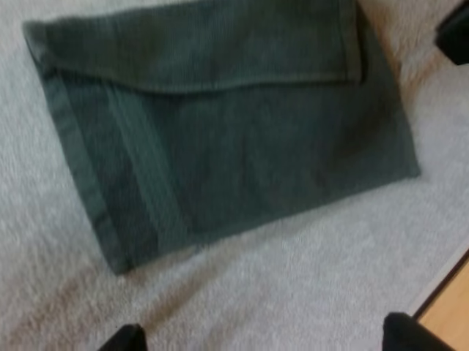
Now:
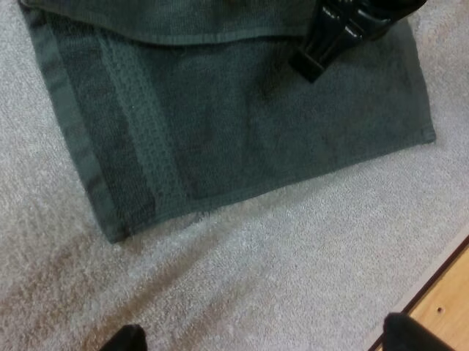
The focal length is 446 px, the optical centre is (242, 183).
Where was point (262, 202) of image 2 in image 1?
[259, 234]
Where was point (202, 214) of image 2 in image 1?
[202, 247]
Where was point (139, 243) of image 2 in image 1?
[142, 275]
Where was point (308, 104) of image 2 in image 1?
[299, 143]
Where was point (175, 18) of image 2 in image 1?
[176, 69]
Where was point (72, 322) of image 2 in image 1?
[79, 350]
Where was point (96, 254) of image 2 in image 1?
[101, 285]
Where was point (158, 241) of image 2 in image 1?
[160, 273]
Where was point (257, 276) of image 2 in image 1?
[255, 305]
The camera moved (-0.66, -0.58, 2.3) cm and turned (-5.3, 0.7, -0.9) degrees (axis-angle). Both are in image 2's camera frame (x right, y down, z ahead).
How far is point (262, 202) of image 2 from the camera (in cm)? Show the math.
Same point in image 1: (259, 234)
Lens distortion: small
Without the rotation = (259, 234) rotated by (5.3, -0.7, 0.9) degrees = (253, 193)
Disparity in x = 253 − 262 = -9 px, too small to triangulate
Depth by eye ≈ 33.4 cm
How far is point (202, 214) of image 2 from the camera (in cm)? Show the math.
Same point in image 1: (202, 247)
Lens distortion: small
Without the rotation = (202, 247) rotated by (5.3, -0.7, 0.9) degrees = (196, 205)
Disparity in y = 205 − 214 = -9 px, too small to triangulate
Depth by eye ≈ 32.6 cm
